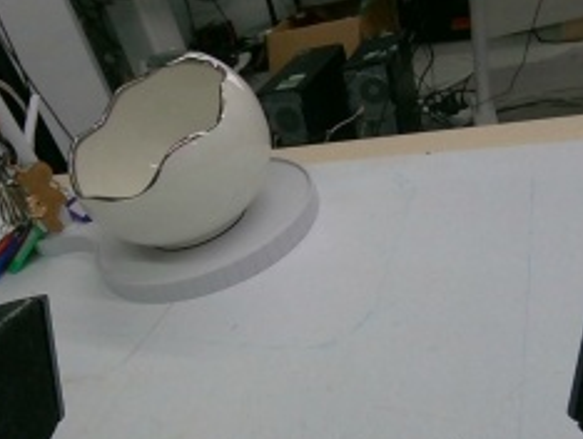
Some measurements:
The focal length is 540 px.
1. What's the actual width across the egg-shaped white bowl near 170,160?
12.4 centimeters
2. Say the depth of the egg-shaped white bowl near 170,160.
29.9 centimeters
